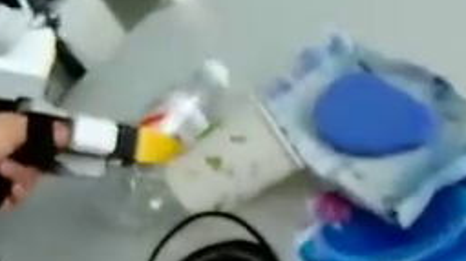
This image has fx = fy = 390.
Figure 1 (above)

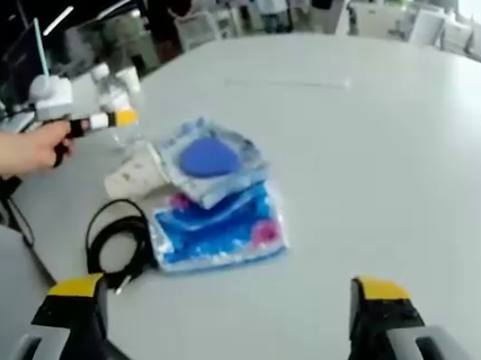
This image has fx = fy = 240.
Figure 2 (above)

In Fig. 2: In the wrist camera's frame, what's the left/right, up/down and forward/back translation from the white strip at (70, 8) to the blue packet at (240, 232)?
Right 3246 mm / down 3555 mm / back 3007 mm.
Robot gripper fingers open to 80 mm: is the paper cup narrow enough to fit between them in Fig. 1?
Yes.
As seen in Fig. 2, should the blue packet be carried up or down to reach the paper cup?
Up.
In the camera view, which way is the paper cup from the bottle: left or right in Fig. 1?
Right.
